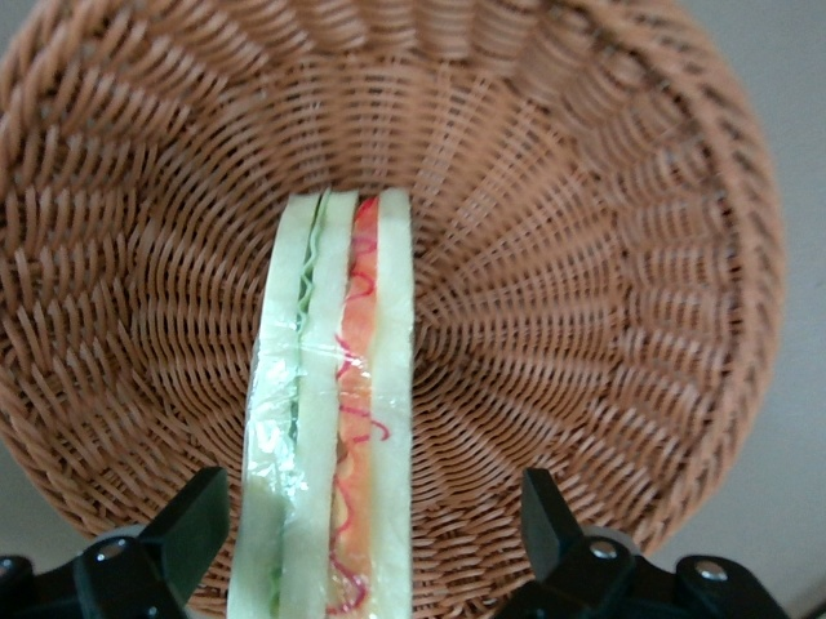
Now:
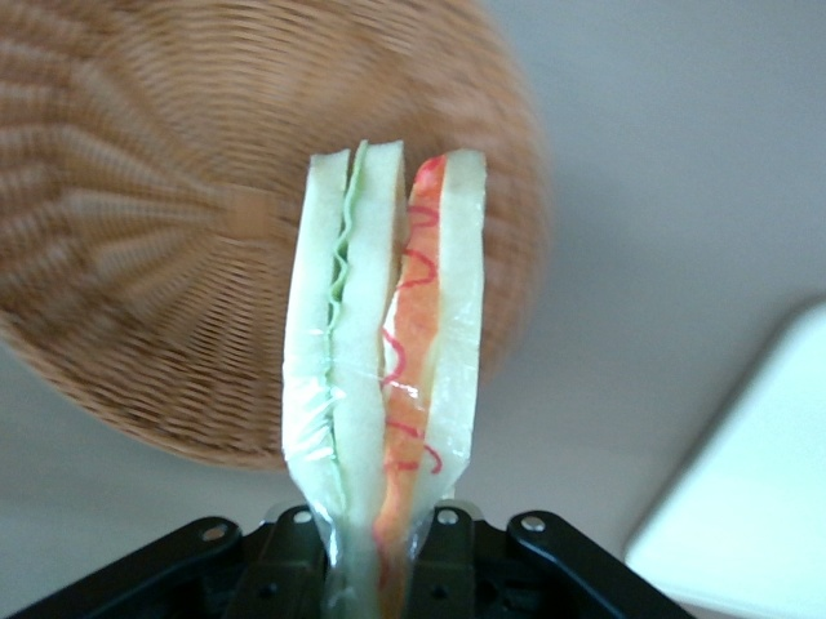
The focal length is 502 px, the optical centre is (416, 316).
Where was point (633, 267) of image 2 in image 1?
[735, 482]
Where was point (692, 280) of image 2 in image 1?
[787, 510]
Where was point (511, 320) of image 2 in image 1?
[646, 543]
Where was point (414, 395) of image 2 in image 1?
moved
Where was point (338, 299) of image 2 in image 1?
moved
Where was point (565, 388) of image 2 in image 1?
hidden
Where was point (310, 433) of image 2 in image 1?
moved
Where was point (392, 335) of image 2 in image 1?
moved
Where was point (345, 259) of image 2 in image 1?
moved
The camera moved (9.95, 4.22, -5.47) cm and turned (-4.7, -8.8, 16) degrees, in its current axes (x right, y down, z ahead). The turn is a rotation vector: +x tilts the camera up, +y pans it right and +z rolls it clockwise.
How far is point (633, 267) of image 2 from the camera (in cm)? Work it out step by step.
In image 1: (735, 482)
Lens distortion: small
With the camera's turn undone = (735, 482) rotated by (4.7, 8.8, -16) degrees = (881, 341)
Shift in x = 881 − 633 = 248 px
Pixels from centre = 881 − 416 = 465 px
Depth = (focal length × move right − pixels from centre × move ahead) / shift = (502 × 9.95 − 465 × (-5.47)) / 248 = (4994.9 − (-2543.55)) / 248 = 7538.45 / 248 = 30.4 cm
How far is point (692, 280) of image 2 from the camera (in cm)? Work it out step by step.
In image 1: (787, 510)
Lens distortion: small
With the camera's turn undone = (787, 510) rotated by (4.7, 8.8, -16) degrees = (953, 356)
Shift in x = 953 − 692 = 261 px
Pixels from centre = 953 − 416 = 537 px
Depth = (focal length × move right − pixels from centre × move ahead) / shift = (502 × 9.95 − 537 × (-5.47)) / 261 = (4994.9 − (-2937.39)) / 261 = 7932.29 / 261 = 30.4 cm
